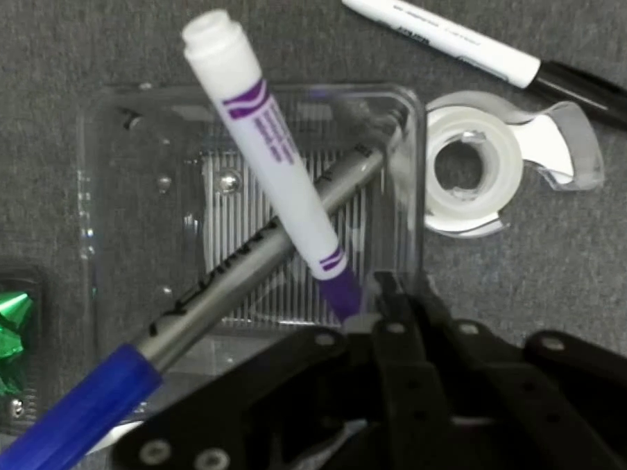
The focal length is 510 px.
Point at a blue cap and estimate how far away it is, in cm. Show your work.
Location: (124, 380)
Opposite edges: (59, 402), (96, 442)
Apparent span = √((96 − 59)² + (442 − 402)²) = 54 px
True span ≈ 1.6 cm
Depth = focal length × true span ÷ apparent span = 510 × 1.6 ÷ 54 = 15.1 cm
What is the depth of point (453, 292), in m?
0.229
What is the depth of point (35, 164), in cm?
22.6
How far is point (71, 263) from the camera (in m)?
0.230
